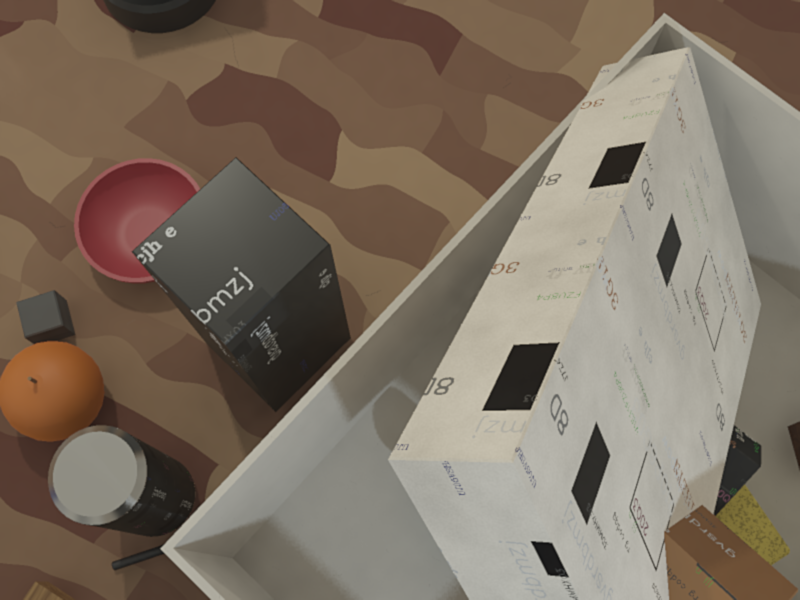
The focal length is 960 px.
The block @ (45, 318) has a depth from the camera of 651 mm.
Of the two, the can @ (120, 483) and the box @ (594, 359), the one nearest the camera is the box.
As the crow flies, the box @ (594, 359) to the point at (607, 162) is 120 mm.
Depth-wise, of the point at (607, 162) and the point at (356, 73), the nearer is the point at (607, 162).
The depth of the point at (283, 564) exceeds that of the point at (605, 541) by 239 mm.
In this photo, of the point at (673, 441) and the bowl @ (128, 213), the more distant one is the bowl @ (128, 213).
